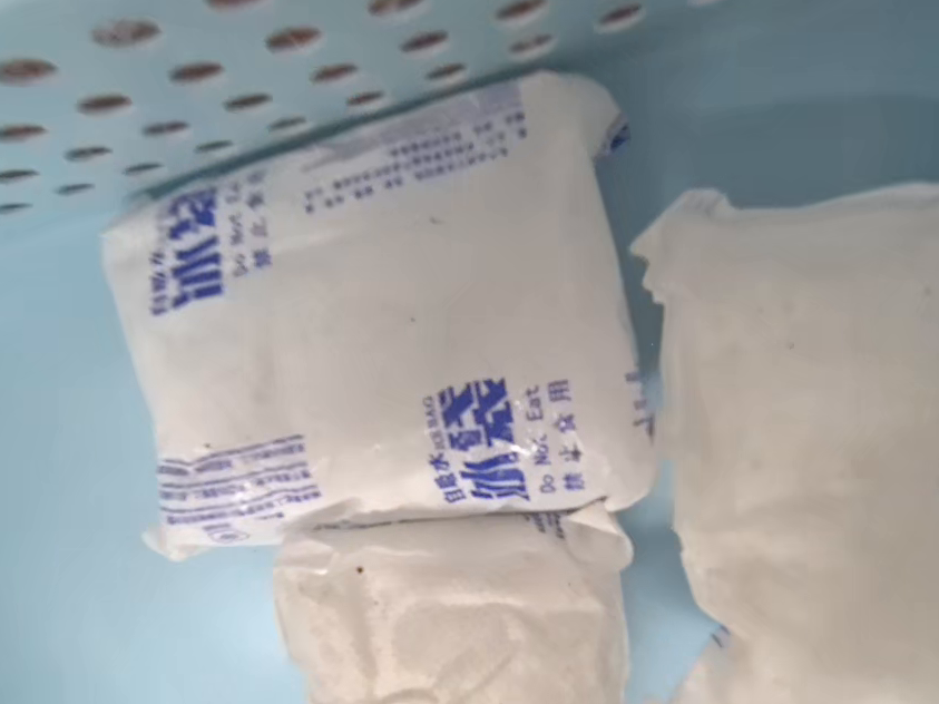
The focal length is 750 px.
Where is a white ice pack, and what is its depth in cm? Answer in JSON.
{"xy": [371, 306], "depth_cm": 12.7}
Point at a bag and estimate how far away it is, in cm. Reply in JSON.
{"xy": [899, 334], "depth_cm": 11.5}
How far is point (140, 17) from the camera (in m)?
0.086
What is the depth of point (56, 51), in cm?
9.0
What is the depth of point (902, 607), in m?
0.121
